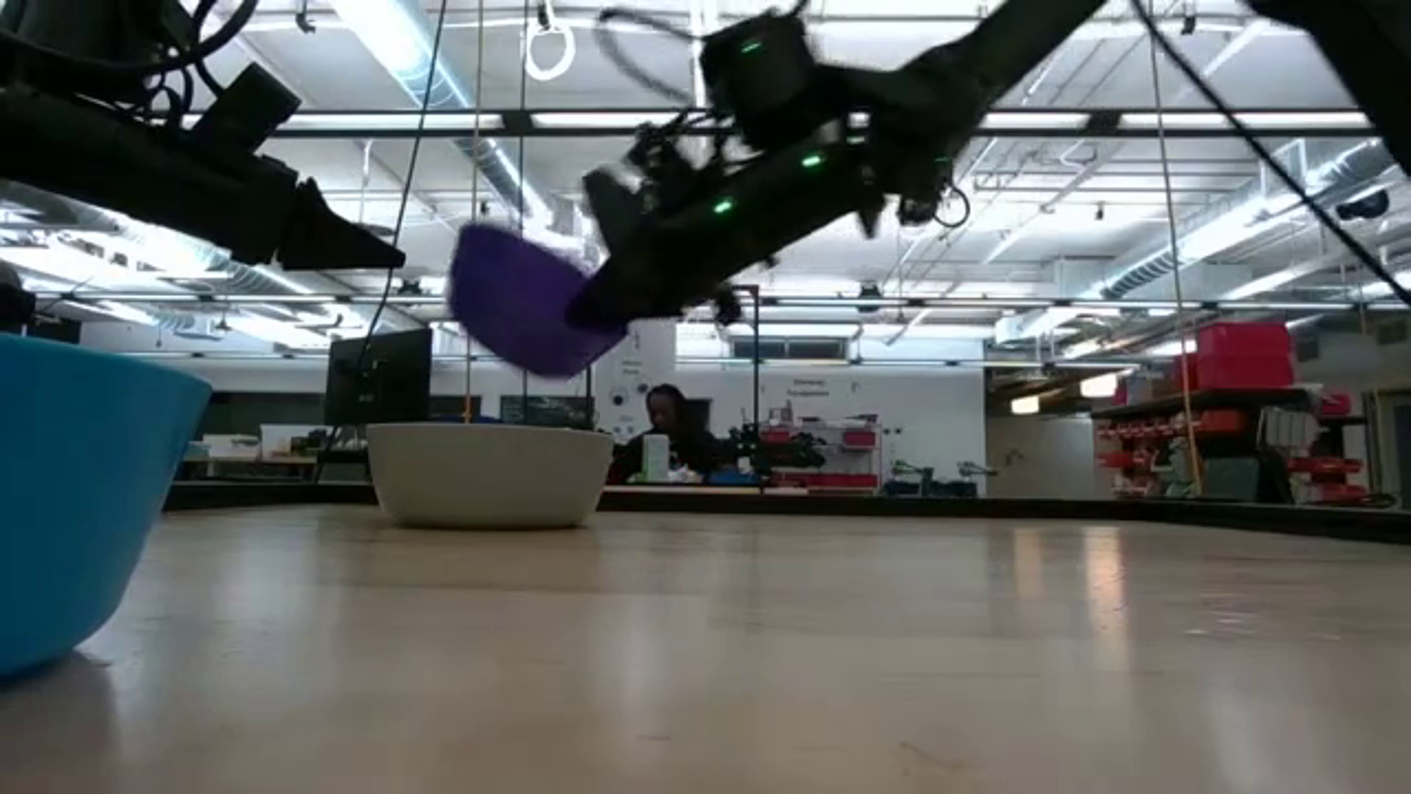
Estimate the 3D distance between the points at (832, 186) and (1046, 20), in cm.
15.4
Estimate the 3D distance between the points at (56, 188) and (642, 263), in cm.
33.2
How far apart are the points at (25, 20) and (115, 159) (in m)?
0.10
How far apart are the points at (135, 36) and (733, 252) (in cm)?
36.5
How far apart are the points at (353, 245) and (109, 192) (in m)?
0.13
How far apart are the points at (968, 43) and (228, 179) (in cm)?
44.7
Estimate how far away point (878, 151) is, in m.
0.44
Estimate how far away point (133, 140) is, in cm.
40.7
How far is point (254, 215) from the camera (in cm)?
38.8
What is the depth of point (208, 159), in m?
0.43
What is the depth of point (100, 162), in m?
0.40
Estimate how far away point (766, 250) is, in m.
0.45
